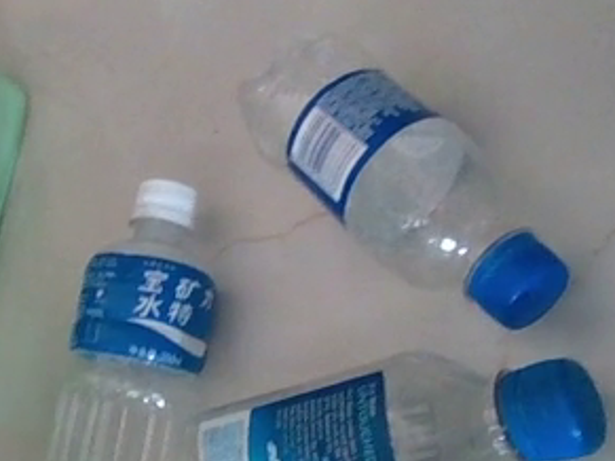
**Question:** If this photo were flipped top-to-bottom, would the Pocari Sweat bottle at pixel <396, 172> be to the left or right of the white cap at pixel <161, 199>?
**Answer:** right

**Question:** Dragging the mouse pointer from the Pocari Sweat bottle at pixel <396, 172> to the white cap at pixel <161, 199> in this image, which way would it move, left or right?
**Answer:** left

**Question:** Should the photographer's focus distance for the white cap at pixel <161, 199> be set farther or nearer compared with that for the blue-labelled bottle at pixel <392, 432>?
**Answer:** farther

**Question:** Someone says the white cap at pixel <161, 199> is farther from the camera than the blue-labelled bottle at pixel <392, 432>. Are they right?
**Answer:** yes

